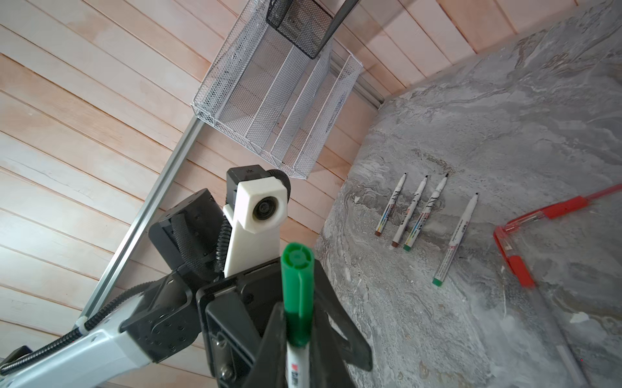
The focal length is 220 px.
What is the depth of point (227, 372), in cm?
14.4
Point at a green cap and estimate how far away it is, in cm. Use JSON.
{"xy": [296, 257], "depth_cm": 7.6}
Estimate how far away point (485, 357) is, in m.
0.222
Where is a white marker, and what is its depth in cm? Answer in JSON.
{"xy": [422, 185], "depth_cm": 38.4}
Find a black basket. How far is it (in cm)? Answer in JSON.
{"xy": [301, 20], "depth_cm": 50.3}
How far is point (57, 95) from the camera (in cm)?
49.2
